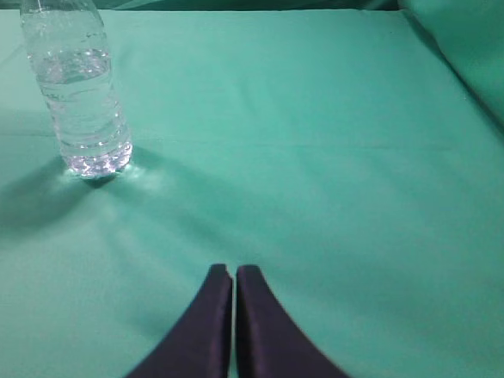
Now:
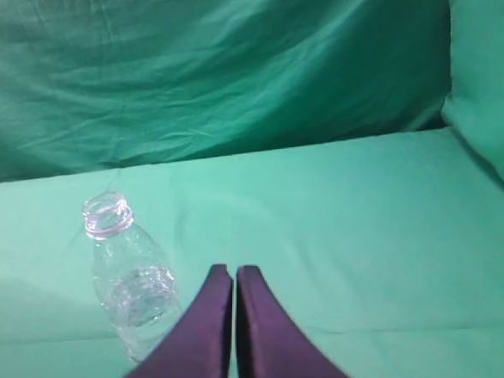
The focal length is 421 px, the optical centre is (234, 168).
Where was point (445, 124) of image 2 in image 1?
[400, 7]
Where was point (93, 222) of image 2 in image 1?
out of view
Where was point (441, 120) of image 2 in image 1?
[397, 3]
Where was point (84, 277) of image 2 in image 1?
[17, 89]
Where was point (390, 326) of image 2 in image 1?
[313, 142]
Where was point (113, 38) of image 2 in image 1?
out of view
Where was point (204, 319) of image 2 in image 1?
on the gripper
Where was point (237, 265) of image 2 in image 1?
[178, 93]
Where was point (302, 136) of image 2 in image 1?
[260, 3]
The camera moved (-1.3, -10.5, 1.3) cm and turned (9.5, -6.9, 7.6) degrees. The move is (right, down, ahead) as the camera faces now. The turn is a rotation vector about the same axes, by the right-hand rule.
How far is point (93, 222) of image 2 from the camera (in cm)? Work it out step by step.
In image 1: out of view, so can't triangulate
Depth: about 27.2 cm
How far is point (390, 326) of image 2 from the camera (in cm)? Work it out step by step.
In image 1: (313, 142)
Lens distortion: small
Corrected for the turn = (313, 142) rotated by (-9.5, 6.9, -7.6) degrees = (367, 198)
Parallax in y = 198 - 326 = -128 px
Pixels from centre = 198 - 168 = 30 px
Depth = (focal length * move down - pixels from centre * move ahead) / parallax = (421 * (-10.5) - 30 * 1.3) / (-128) = (-4420.5 - 39) / (-128) = -4459.5 / (-128) = 34.8 cm
